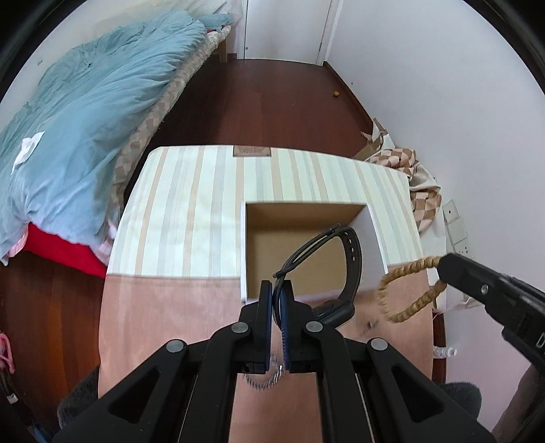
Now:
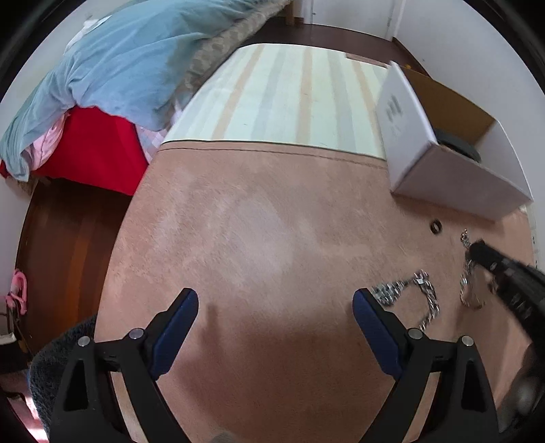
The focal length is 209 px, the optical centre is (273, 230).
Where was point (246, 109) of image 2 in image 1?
[152, 246]
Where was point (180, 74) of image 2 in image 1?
[106, 200]
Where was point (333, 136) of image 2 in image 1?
[206, 266]
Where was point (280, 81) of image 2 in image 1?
[173, 209]
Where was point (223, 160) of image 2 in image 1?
[144, 291]
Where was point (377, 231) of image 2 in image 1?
hidden
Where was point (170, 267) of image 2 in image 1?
[132, 355]
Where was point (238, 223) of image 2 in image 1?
[158, 332]
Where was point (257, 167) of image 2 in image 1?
[162, 297]
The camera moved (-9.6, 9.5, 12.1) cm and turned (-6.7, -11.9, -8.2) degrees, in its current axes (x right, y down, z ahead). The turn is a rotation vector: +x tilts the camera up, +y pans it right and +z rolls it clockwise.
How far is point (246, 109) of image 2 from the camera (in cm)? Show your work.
In image 1: (152, 246)
Lens distortion: too large to triangulate
Estimated depth ≈ 19.6 cm
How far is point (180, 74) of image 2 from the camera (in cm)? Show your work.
In image 1: (106, 200)
Lens distortion: too large to triangulate
Estimated depth ≈ 22.2 cm
